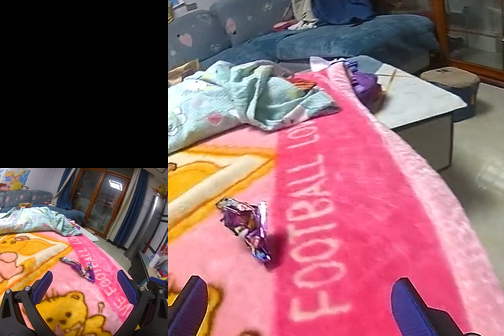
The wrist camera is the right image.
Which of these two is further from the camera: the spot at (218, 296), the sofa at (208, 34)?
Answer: sofa at (208, 34)
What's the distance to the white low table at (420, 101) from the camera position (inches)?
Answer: 33.1
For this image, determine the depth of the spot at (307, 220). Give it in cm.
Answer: 30.8
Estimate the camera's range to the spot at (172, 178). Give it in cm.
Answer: 43.9
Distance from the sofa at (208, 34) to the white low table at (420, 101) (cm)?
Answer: 228.3
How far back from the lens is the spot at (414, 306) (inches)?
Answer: 3.6
